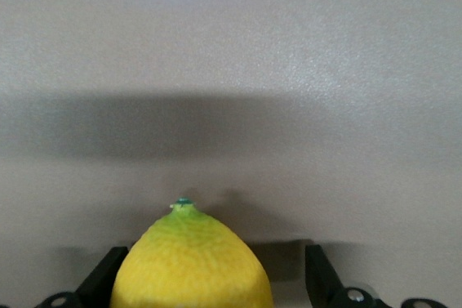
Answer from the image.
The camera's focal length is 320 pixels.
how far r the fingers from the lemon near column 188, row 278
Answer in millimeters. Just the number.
59
